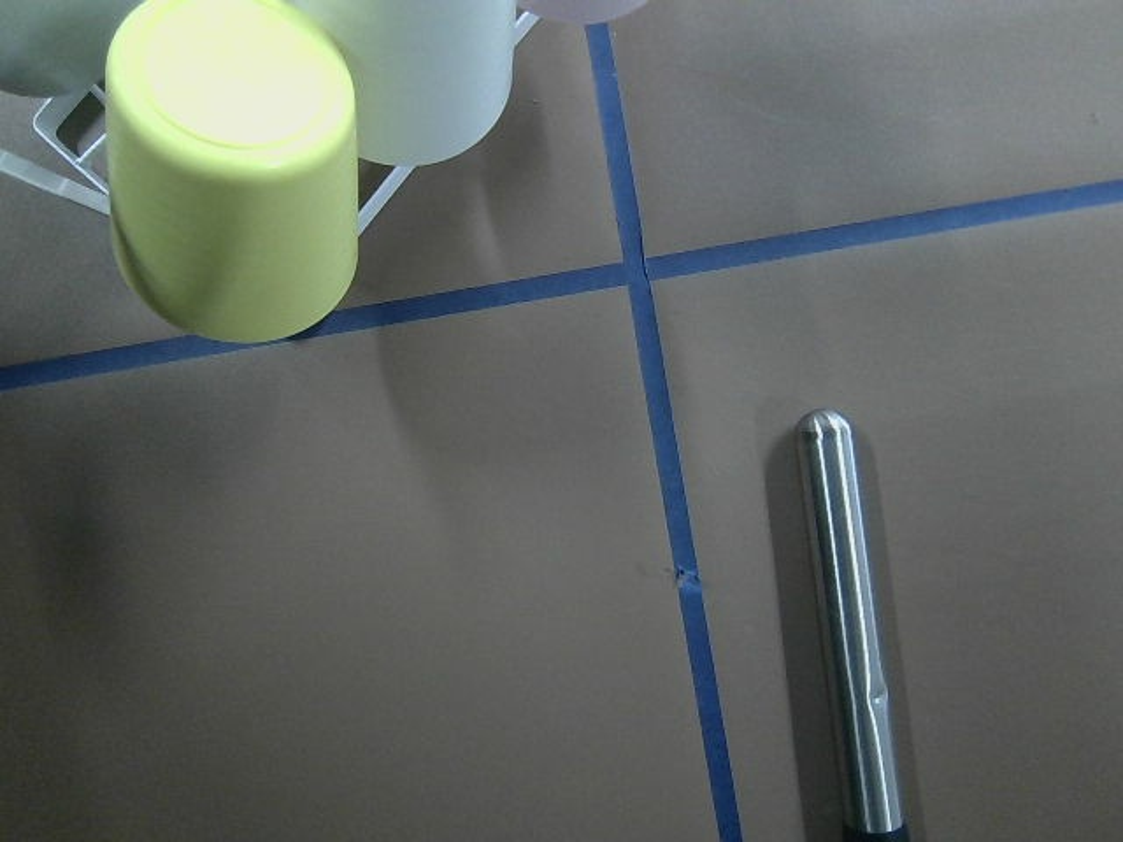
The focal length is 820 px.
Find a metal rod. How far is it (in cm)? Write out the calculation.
Position in the image: (864, 727)
Opposite edges: (824, 629), (876, 622)
Apparent span = √((876 − 824)² + (629 − 622)²) = 52 px
Real span ≈ 2.1 cm
Distance = focal length × real span ÷ apparent span = 820 × 2.1 ÷ 52 = 33.1 cm
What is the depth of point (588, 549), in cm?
34.9
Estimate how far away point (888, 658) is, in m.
0.350
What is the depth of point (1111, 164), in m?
0.347
